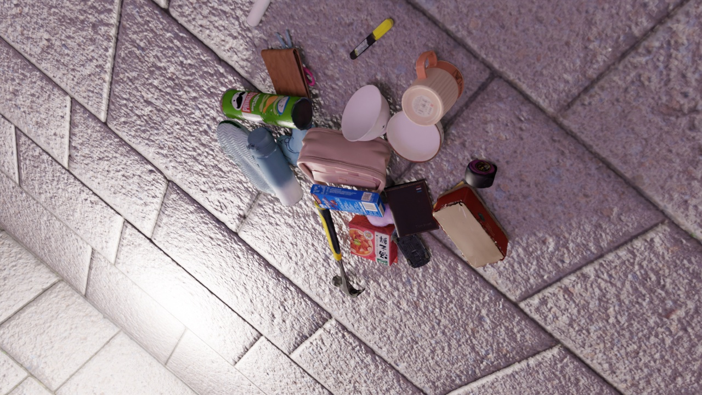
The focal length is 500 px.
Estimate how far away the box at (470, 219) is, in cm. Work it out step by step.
Opposite edges: (445, 191), (496, 262)
Actual span across the view ≈ 18.1 cm
Apparent span = √((496 - 445)² + (262 - 191)²) = 87 px
Depth = focal length × actual span / apparent span = 500 × 18.1 / 87 = 104.0 cm
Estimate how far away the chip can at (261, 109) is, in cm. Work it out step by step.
Opposite edges: (221, 102), (312, 115)
Actual span across the view ≈ 20.7 cm
Apparent span = √((312 - 221)² + (115 - 102)²) = 92 px
Depth = focal length × actual span / apparent span = 500 × 20.7 / 92 = 112.5 cm
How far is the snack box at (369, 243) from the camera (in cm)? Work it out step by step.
Opposite edges: (354, 215), (396, 262)
Actual span across the view ≈ 15.7 cm
Apparent span = √((396 - 354)² + (262 - 215)²) = 63 px
Depth = focal length × actual span / apparent span = 500 × 15.7 / 63 = 124.6 cm
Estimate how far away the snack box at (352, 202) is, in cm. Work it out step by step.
Opposite edges: (310, 193), (383, 203)
Actual span across the view ≈ 16.5 cm
Apparent span = √((383 - 310)² + (203 - 193)²) = 74 px
Depth = focal length × actual span / apparent span = 500 × 16.5 / 74 = 111.5 cm
